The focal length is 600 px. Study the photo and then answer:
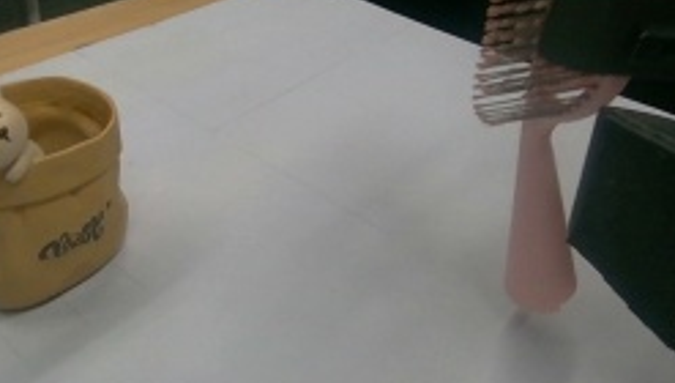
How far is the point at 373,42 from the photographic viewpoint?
53.2 cm

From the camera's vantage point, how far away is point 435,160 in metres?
0.404

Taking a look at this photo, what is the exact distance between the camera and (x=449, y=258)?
0.331 m

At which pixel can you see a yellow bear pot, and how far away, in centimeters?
(45, 195), 22.4 centimeters

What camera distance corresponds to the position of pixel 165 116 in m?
0.387

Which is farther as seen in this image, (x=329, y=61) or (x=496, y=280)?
(x=329, y=61)

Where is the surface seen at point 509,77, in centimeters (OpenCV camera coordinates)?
(5.2, -3.5, 18.9)

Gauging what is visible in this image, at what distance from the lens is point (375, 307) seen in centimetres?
29.4

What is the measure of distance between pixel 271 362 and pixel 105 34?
368mm

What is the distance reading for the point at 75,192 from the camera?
0.772ft

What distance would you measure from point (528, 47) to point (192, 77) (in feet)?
0.994

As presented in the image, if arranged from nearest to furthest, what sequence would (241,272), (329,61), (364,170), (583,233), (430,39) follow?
(583,233) → (241,272) → (364,170) → (329,61) → (430,39)

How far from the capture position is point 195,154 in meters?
0.361

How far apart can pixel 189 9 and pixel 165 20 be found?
0.037 meters

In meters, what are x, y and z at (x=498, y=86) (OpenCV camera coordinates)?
(0.049, -0.033, 0.193)

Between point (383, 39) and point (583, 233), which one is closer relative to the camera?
point (583, 233)

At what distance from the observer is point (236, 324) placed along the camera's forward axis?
10.65 inches

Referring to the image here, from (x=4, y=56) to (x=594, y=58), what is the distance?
0.449m

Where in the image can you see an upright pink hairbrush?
(539, 222)
